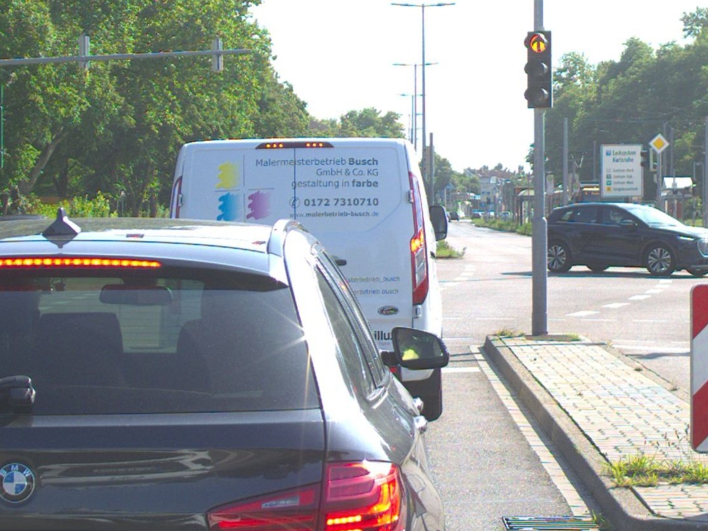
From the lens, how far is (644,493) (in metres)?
10.8

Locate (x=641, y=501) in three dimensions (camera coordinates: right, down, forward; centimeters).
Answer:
(134, 109, 1025)

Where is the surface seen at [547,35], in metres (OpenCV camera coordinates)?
(2.02, -2.39, 22.91)

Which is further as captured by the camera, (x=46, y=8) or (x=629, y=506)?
(x=46, y=8)

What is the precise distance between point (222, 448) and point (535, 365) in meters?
14.6

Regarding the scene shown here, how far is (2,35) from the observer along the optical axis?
194 ft

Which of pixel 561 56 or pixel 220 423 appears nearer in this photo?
pixel 220 423

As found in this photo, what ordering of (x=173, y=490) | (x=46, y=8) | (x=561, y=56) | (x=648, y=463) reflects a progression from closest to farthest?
(x=173, y=490)
(x=648, y=463)
(x=561, y=56)
(x=46, y=8)

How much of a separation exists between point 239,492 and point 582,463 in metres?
8.45

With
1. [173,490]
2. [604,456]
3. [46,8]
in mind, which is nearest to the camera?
[173,490]

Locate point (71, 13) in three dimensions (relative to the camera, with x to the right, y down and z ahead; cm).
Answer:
(-783, -693, 6102)

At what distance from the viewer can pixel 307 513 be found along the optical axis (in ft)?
14.9

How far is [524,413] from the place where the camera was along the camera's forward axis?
52.8ft

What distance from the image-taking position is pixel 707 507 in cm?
1014

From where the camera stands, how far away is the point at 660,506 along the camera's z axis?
1029 centimetres

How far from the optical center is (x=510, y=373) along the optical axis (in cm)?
1960

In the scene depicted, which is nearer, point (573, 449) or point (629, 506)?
point (629, 506)

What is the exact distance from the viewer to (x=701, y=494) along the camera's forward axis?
33.1 ft

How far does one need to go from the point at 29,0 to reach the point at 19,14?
879 millimetres

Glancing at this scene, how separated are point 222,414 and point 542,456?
877cm

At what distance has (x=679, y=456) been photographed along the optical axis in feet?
39.9

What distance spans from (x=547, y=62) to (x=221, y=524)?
18637mm

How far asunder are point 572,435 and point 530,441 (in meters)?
0.32
